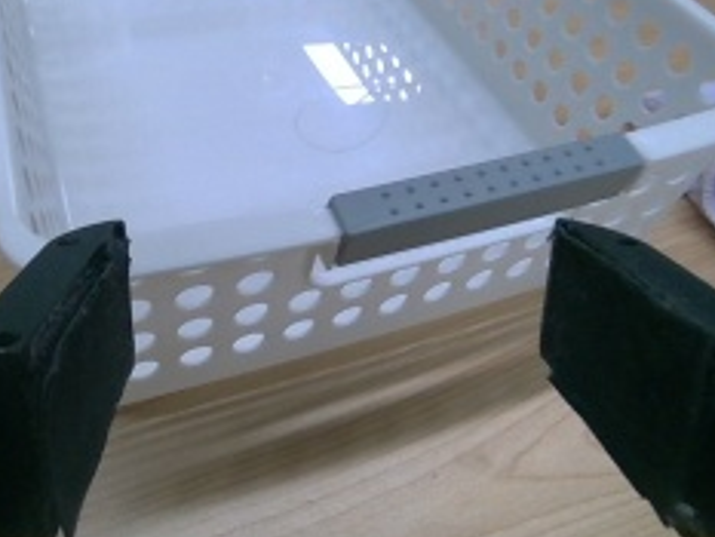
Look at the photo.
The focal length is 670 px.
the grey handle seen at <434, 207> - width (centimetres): 1.4
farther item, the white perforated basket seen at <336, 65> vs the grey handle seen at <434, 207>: white perforated basket
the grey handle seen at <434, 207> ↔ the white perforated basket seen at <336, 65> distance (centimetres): 18.4
